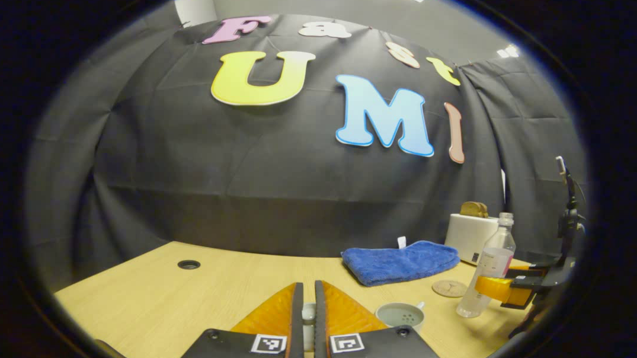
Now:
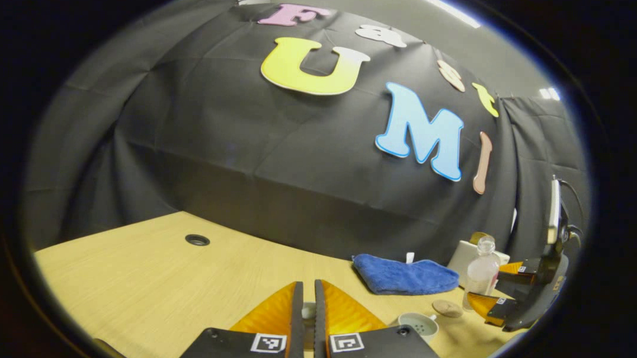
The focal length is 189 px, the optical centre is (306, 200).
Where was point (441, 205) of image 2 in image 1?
[421, 183]
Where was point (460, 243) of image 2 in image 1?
[452, 216]
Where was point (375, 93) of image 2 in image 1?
[327, 89]
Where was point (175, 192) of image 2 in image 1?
[162, 225]
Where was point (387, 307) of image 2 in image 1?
[380, 299]
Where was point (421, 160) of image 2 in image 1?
[387, 144]
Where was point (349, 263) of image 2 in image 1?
[339, 260]
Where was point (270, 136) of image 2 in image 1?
[233, 154]
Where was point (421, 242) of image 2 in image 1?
[409, 224]
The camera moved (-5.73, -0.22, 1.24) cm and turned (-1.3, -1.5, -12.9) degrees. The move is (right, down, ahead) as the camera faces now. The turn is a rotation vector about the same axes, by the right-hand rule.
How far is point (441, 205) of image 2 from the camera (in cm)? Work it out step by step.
Same point in image 1: (421, 183)
Lens distortion: too large to triangulate
Estimated depth ≈ 53.6 cm
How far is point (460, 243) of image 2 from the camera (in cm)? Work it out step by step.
Same point in image 1: (452, 216)
Lens distortion: too large to triangulate
Estimated depth ≈ 52.9 cm
